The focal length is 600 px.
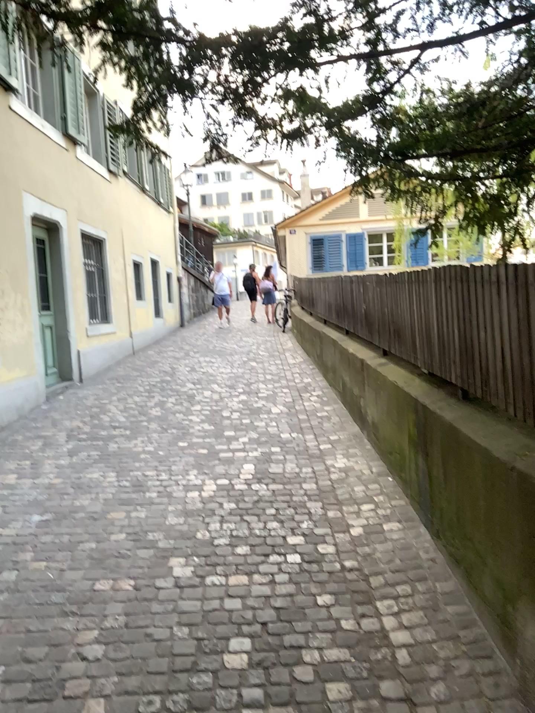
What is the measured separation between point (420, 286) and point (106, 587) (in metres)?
2.25

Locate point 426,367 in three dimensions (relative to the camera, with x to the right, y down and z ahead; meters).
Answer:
(0.92, 0.08, 3.49)

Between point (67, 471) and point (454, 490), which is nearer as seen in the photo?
point (454, 490)

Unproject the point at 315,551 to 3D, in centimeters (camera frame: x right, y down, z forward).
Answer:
(24, 103, 312)

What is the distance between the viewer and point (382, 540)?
10.4 ft

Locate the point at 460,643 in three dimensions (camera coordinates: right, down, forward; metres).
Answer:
(0.74, 1.11, 2.29)

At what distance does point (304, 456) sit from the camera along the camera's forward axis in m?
4.64

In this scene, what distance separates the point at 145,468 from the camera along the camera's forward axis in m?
4.51

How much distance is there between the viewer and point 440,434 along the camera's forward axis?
2812 mm

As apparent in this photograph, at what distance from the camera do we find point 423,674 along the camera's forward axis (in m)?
2.16

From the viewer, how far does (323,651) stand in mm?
2311

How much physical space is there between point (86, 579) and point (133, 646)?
62 cm

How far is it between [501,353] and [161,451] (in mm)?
3270

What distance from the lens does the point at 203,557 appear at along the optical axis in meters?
3.10

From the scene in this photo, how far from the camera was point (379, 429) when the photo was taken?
4.44m

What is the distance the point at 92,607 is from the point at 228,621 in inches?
24.8

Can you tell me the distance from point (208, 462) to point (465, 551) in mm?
2448

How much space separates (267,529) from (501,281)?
194 centimetres

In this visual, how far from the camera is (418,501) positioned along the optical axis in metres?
3.40
